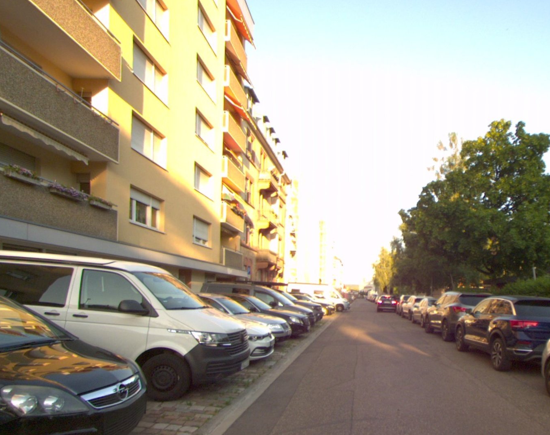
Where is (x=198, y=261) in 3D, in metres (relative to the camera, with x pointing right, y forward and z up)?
(-3.76, 20.93, -2.36)

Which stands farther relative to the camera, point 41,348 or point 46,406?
point 41,348

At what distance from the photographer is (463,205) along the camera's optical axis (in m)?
21.2

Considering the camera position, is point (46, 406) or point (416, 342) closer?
point (46, 406)

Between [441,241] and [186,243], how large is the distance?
14511mm

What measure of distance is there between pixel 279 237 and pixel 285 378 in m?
29.8

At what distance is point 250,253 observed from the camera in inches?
1195

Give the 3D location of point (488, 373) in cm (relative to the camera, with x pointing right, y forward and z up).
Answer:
(436, 649, -313)

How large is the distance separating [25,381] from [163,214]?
14.8 meters

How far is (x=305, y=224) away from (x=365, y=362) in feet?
128

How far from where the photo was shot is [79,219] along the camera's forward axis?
41.8 feet

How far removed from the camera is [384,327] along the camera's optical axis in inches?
654

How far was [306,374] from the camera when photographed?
7.46 m

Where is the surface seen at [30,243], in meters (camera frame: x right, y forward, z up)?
(-5.61, 10.63, -0.77)

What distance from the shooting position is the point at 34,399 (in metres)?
3.27

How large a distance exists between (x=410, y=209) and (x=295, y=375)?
21.3m

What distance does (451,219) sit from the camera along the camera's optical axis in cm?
2363

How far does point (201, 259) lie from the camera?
70.0ft

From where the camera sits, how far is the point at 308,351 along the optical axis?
1063cm

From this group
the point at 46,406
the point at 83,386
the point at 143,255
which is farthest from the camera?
the point at 143,255

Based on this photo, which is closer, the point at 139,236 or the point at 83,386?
the point at 83,386

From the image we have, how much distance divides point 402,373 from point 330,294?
2860 centimetres

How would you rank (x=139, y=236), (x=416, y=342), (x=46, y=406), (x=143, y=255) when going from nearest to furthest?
(x=46, y=406) < (x=416, y=342) < (x=143, y=255) < (x=139, y=236)
